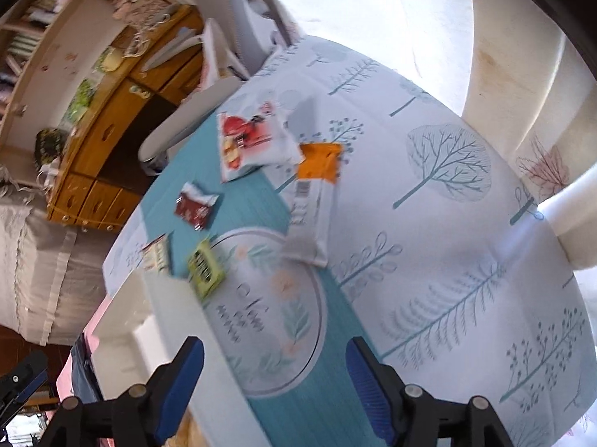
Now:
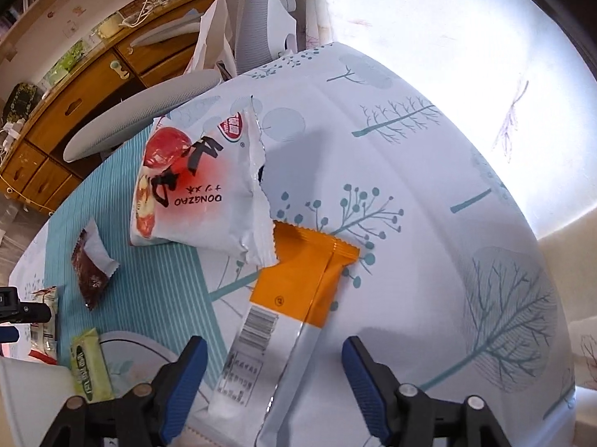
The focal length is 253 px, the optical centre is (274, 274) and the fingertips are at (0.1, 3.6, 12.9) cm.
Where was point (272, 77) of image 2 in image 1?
[275, 73]
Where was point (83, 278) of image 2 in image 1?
[192, 214]
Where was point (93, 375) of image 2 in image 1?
[211, 263]
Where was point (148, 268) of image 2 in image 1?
[236, 191]
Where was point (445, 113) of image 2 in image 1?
[381, 62]
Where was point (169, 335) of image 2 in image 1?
[257, 219]
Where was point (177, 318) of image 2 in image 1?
[260, 208]
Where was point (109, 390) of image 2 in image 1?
[222, 269]
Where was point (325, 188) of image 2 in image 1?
[321, 125]
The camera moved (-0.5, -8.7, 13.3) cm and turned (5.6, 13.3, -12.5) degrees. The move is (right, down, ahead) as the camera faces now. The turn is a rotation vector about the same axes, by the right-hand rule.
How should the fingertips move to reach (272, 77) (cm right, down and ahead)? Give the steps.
Match in image 1: (275, 73)
Lens distortion: too large to triangulate
Depth by eye ≈ 19.4 cm
Right of the camera ≈ -0.2 cm
Down from the camera ≈ -19.6 cm
From the fingertips = (right, down, depth) − fingertips = (-0.2, -19.6, 19.4) − (0.1, 3.6, 12.9) = (-0.3, -23.2, 6.5) cm
Between the fingers? no
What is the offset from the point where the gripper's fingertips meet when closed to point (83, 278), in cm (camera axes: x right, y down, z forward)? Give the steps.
Match in image 1: (192, 214)
Lens distortion: too large to triangulate
Depth by eye ≈ 17.1 cm
Right of the camera ≈ -16.5 cm
Down from the camera ≈ 0.3 cm
From the fingertips = (right, down, depth) − fingertips = (-16.5, 0.3, 17.1) − (0.1, 3.6, 12.9) = (-16.6, -3.3, 4.2) cm
Between the fingers? no
